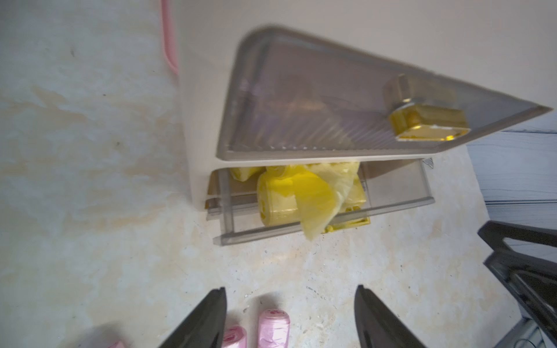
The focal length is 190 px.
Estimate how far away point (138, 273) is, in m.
0.193
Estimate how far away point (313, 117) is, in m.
0.077
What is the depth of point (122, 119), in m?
0.216
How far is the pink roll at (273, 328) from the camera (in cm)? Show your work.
Real span: about 3.3 cm
Edge pixels: (258, 328), (289, 329)
Apparent span = sqrt((289 - 258)^2 + (329 - 328)^2) = 31 px
Distance from the camera = focal length * real span / apparent span = 190 * 3.3 / 31 = 20.2 cm
